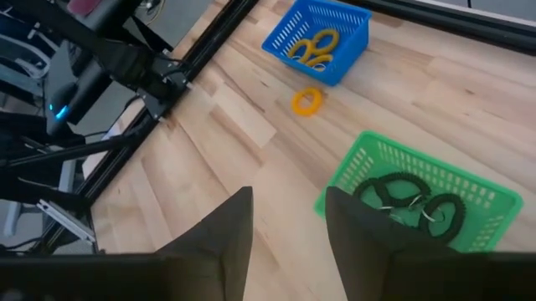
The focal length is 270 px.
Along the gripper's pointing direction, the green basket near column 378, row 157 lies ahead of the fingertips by 22 cm.
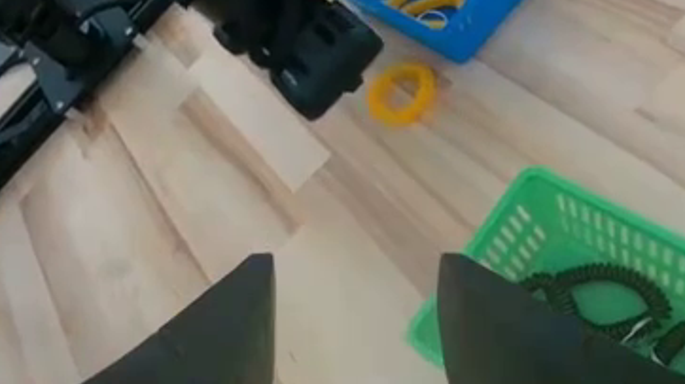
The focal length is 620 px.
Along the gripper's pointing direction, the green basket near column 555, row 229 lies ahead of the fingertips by 21 cm.
